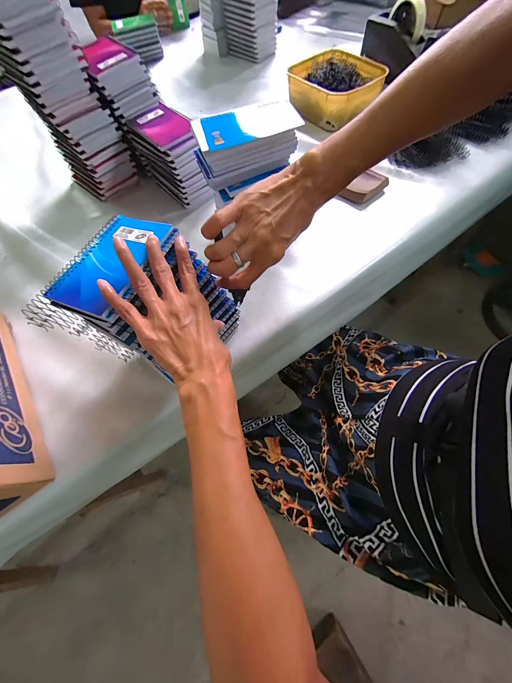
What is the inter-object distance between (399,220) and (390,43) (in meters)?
0.47

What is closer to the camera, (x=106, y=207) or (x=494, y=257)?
(x=106, y=207)

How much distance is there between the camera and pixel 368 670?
0.78 m

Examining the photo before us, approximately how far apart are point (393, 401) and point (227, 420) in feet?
0.83

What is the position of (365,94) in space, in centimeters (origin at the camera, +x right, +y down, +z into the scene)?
(23.6, -53.0, 53.5)

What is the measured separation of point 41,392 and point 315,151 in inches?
17.89

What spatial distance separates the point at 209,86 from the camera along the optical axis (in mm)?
732

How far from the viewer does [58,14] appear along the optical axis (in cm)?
35.1

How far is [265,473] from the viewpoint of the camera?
447mm

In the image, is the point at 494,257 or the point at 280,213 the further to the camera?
the point at 494,257

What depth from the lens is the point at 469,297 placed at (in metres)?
1.34

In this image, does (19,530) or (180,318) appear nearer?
(180,318)

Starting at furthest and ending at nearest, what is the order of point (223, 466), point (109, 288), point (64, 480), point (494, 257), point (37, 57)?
point (494, 257)
point (37, 57)
point (64, 480)
point (109, 288)
point (223, 466)

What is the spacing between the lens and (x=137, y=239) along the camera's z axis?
0.926 ft

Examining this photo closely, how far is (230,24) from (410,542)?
1.31 m

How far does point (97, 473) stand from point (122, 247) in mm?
295

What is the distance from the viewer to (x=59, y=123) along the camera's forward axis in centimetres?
42.0

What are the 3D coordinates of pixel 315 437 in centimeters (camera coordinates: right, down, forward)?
(10.6, 17.2, 44.6)

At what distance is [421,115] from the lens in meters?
0.23

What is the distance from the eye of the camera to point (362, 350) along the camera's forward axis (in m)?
0.51

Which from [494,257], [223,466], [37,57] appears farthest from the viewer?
[494,257]

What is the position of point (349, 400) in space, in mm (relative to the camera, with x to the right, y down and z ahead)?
(172, 109, 458)

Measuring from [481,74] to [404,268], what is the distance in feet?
1.07
